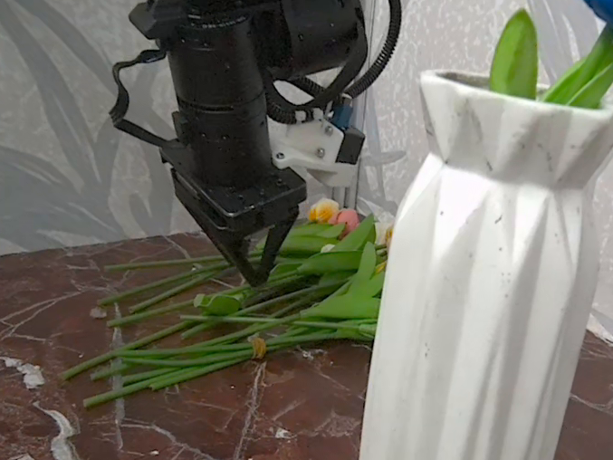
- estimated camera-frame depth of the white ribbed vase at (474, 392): 19.8 centimetres
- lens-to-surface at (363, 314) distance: 54.4 centimetres
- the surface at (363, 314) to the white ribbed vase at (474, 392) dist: 34.7 centimetres
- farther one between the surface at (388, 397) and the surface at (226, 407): The surface at (226, 407)
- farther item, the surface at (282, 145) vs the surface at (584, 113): The surface at (282, 145)
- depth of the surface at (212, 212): 46.4 centimetres
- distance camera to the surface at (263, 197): 45.6 centimetres
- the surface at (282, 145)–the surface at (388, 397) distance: 31.4 centimetres
